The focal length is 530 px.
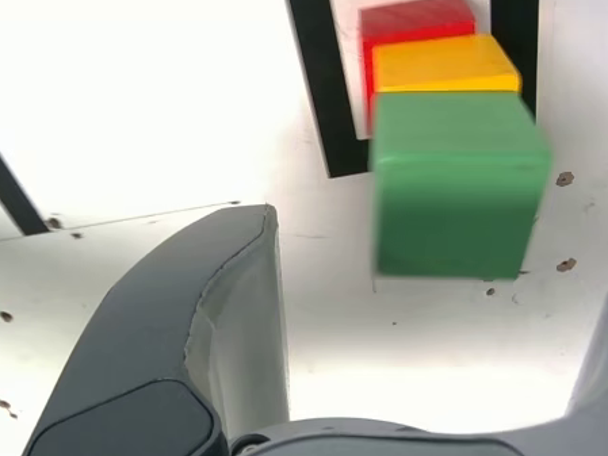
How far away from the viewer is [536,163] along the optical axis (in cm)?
12.8

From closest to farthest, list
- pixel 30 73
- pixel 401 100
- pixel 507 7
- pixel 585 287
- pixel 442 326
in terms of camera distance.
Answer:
pixel 401 100 → pixel 507 7 → pixel 30 73 → pixel 585 287 → pixel 442 326

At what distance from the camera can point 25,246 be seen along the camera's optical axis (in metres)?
0.315

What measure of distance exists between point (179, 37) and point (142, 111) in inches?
1.66

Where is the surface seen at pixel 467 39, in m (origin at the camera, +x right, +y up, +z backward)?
(0.056, 0.064, -0.188)

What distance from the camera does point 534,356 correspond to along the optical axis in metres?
0.337

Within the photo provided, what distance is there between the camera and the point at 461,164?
0.131 m

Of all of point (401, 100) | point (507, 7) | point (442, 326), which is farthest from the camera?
point (442, 326)

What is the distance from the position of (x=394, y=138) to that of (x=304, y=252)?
167 millimetres

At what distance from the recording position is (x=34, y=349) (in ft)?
1.225

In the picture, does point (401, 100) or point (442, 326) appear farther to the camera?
point (442, 326)

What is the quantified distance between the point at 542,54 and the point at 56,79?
22.0cm

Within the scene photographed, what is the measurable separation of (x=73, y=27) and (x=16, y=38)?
3.0cm

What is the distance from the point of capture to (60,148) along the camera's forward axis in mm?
273

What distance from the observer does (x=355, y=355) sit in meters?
0.349

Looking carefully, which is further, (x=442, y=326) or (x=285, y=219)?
(x=442, y=326)

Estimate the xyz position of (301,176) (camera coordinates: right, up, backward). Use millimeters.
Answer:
(-2, 26, -273)

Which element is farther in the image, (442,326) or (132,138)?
(442,326)

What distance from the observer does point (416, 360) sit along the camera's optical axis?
348 mm

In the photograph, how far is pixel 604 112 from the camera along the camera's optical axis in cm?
24.4

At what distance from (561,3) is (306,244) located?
0.528ft

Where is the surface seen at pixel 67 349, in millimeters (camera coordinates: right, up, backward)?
(-173, -89, -370)

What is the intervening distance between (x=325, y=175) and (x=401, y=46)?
0.303 feet
